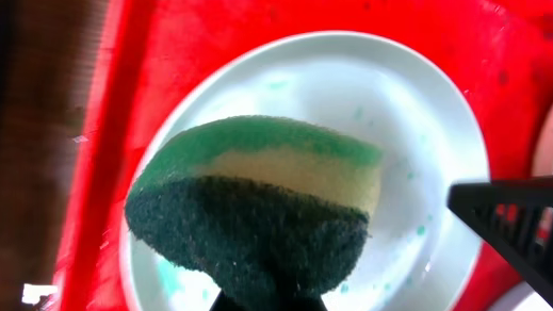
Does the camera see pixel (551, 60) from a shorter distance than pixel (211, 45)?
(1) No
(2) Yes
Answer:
(1) No
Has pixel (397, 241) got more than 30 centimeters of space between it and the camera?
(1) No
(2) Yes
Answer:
(1) No
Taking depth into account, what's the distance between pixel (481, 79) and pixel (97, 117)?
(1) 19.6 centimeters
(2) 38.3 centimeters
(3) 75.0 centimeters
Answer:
(1) 19.6 centimeters
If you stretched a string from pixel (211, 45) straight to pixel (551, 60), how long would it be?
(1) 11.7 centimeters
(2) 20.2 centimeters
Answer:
(2) 20.2 centimeters
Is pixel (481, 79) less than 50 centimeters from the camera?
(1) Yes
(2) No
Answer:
(1) Yes
